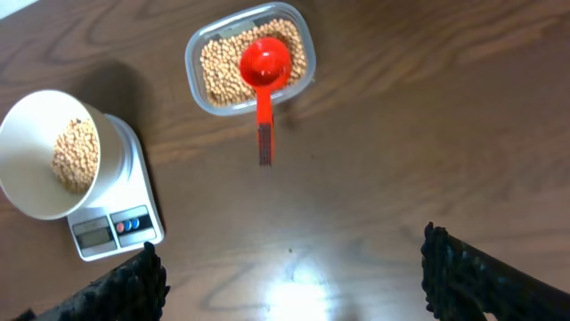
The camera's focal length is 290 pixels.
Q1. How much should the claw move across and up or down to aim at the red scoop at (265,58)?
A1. 2.3 centimeters left and 3.6 centimeters up.

